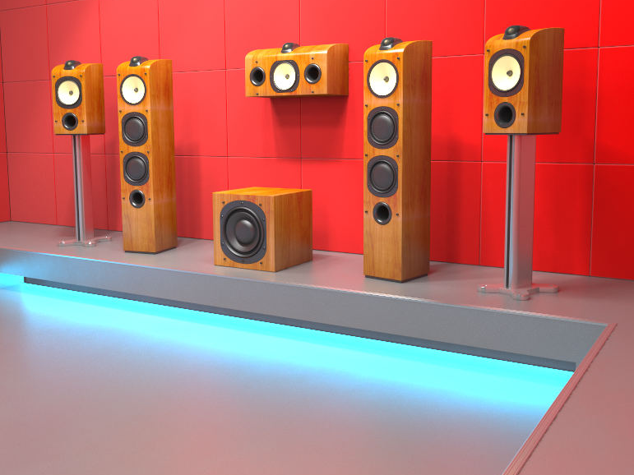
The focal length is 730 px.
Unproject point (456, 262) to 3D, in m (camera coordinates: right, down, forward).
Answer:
(0.68, 0.12, 3.59)

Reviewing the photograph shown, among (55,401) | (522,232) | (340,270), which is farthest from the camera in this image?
(340,270)

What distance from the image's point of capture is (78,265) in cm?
382

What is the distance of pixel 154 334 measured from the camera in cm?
328

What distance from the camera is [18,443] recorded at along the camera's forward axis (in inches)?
85.4

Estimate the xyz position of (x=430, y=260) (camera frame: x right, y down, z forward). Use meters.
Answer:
(0.57, 0.11, 3.66)

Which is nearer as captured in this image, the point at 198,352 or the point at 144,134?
the point at 198,352

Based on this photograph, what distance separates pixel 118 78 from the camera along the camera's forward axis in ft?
12.5

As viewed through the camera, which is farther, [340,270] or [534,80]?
[340,270]

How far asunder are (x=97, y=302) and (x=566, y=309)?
2.39m

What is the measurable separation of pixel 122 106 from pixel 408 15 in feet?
5.10

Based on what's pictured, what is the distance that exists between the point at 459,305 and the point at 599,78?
4.00ft

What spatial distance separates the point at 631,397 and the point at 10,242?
3617mm

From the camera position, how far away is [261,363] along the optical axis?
289 cm

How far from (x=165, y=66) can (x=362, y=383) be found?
2.12m

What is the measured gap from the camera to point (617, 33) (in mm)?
3090

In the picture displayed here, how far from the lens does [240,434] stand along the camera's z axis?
224cm

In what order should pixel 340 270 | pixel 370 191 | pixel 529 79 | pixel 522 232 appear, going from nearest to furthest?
pixel 529 79, pixel 522 232, pixel 370 191, pixel 340 270

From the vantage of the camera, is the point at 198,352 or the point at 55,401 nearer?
the point at 55,401

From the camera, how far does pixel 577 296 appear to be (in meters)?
2.92

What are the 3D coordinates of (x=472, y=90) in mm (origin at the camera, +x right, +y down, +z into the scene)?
(732, -692, 3435)

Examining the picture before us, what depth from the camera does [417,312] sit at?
2.87 meters

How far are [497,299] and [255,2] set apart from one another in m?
2.16
